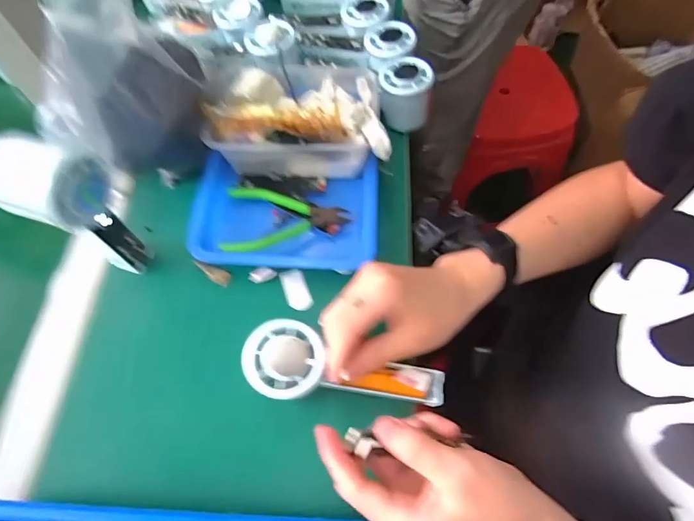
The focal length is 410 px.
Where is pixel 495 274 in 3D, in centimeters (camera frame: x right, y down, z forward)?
(12.1, 1.1, 33.1)

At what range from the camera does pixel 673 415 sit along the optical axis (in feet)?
0.921

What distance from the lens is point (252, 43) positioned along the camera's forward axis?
455mm

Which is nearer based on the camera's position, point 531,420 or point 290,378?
point 290,378

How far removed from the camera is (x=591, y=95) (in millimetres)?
1158

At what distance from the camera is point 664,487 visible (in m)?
0.289

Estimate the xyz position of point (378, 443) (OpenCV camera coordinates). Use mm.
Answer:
(20, 116, 257)

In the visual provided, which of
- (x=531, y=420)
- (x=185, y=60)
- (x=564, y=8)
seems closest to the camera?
(x=185, y=60)

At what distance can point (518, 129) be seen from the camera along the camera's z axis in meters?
0.833

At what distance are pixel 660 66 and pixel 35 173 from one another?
147.0 centimetres

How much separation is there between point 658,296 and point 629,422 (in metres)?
0.102

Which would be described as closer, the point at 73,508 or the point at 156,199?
the point at 73,508

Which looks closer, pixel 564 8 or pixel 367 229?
pixel 367 229

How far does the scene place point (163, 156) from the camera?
14.81 inches

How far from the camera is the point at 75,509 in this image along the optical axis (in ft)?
0.937

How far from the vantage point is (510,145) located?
828 millimetres

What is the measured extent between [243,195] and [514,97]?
713 millimetres

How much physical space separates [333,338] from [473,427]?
0.802 feet

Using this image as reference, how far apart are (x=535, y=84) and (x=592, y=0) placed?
24.52 inches

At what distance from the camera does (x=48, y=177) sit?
284 mm

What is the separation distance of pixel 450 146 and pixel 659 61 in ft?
2.841

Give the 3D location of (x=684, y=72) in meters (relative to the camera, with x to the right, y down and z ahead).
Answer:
(0.929, -0.518, 1.107)

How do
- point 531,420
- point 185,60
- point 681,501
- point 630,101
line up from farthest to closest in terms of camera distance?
point 630,101 > point 531,420 > point 185,60 > point 681,501
